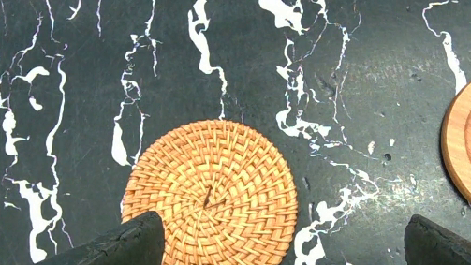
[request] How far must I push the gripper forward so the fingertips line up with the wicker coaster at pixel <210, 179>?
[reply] About 6 centimetres.
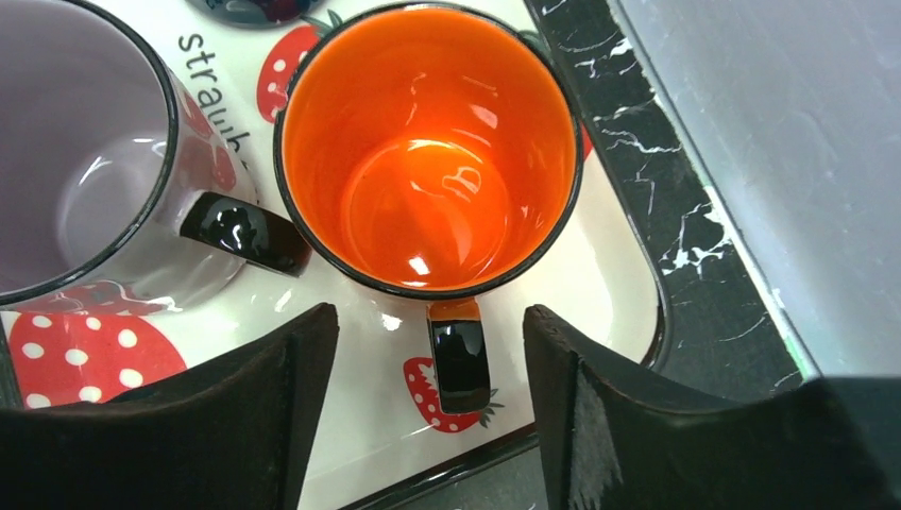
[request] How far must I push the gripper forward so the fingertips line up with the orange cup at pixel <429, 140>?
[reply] About 9 centimetres.
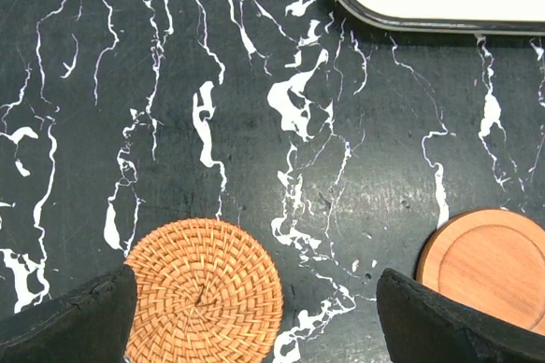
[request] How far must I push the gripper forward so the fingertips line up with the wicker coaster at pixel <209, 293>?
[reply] About 4 centimetres.
